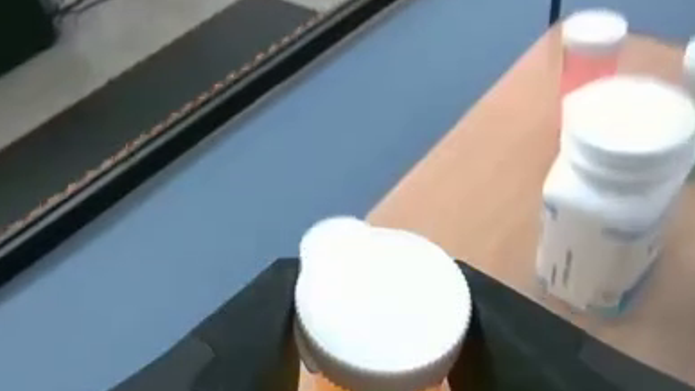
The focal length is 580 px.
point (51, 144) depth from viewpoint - 1.87 meters
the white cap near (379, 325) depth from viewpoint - 0.08 meters
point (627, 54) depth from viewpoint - 0.34 meters
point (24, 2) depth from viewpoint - 2.30 meters
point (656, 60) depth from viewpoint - 0.33 meters
